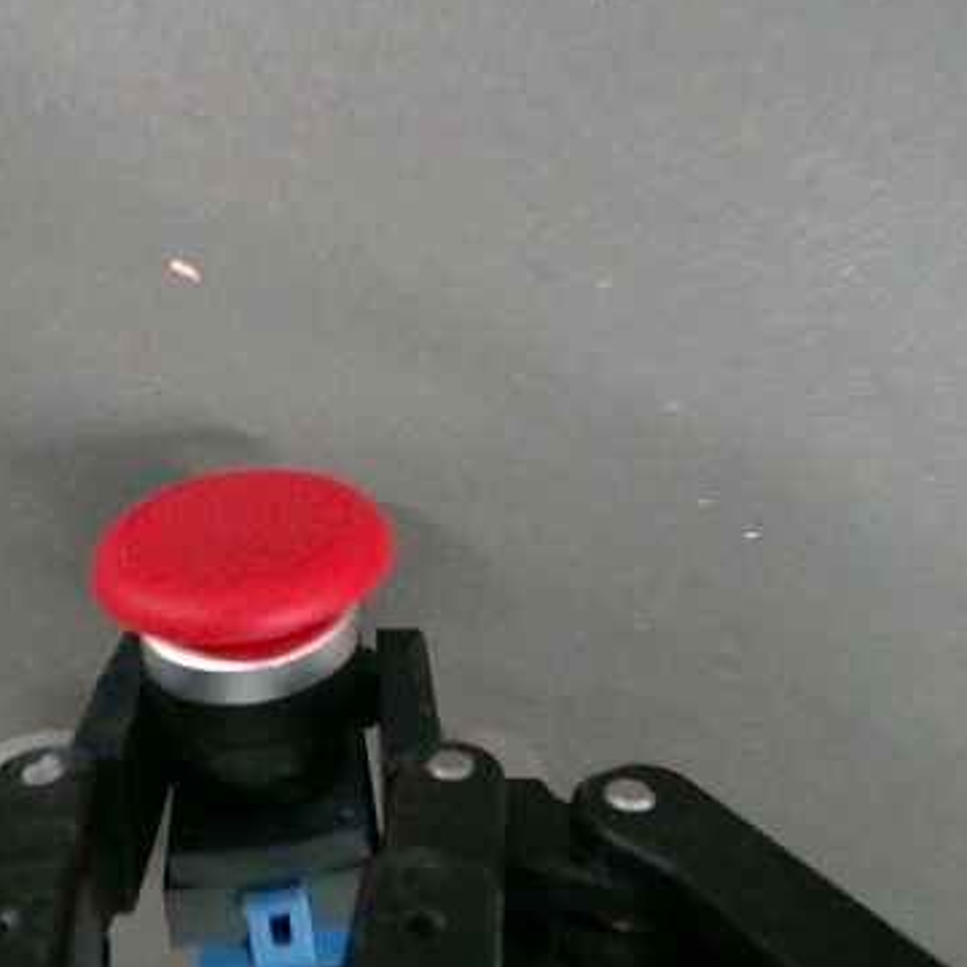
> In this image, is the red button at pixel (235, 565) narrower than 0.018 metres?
No
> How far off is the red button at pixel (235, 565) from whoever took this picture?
Roughly 0.134 metres
